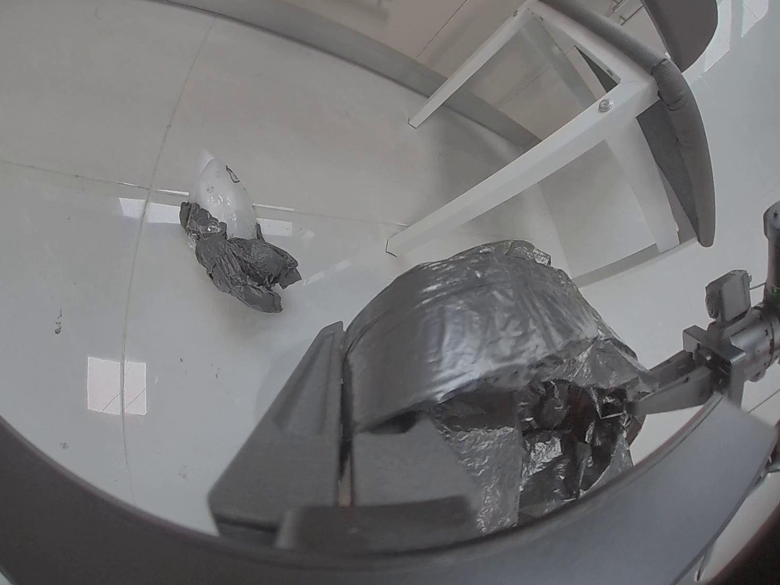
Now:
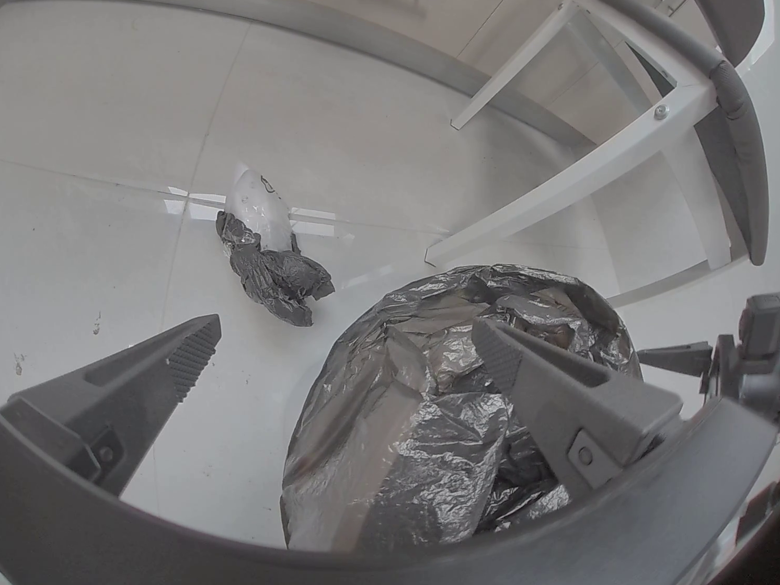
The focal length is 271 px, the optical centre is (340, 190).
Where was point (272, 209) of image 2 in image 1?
[237, 199]
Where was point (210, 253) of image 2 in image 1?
[174, 245]
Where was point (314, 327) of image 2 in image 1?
[284, 314]
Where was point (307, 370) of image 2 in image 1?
[276, 360]
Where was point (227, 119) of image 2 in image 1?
[189, 112]
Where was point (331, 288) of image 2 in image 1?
[298, 276]
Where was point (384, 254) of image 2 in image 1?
[346, 245]
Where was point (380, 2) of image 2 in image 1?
[344, 2]
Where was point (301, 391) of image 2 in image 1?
[271, 382]
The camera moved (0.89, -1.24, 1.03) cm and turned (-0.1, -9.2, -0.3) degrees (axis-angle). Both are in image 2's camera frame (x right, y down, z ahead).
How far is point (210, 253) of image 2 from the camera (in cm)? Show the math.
Match in image 1: (174, 245)
Lens distortion: too large to triangulate
Estimated depth ~ 31.7 cm
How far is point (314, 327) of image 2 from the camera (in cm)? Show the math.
Match in image 1: (284, 314)
Lens distortion: too large to triangulate
Estimated depth ~ 32.2 cm
